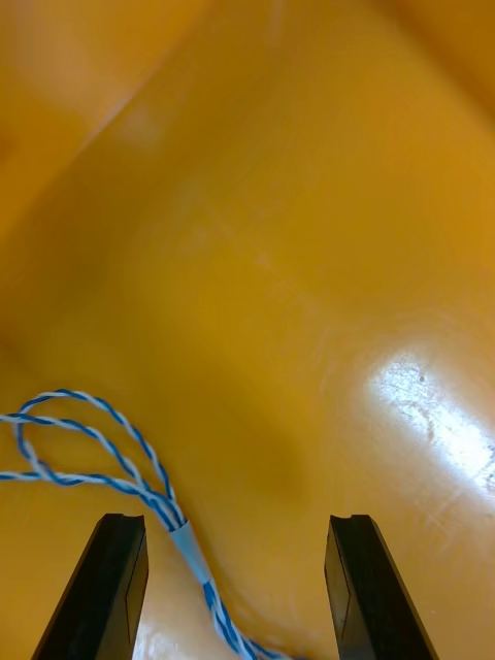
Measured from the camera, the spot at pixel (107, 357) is 12 centimetres away.
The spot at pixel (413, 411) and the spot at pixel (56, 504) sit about 11 centimetres from each other.
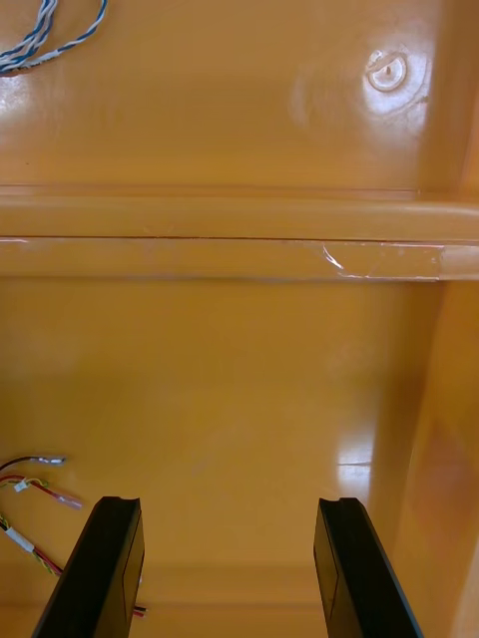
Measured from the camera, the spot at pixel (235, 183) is 21 centimetres away.
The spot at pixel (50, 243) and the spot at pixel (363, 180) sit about 16 centimetres from each other.
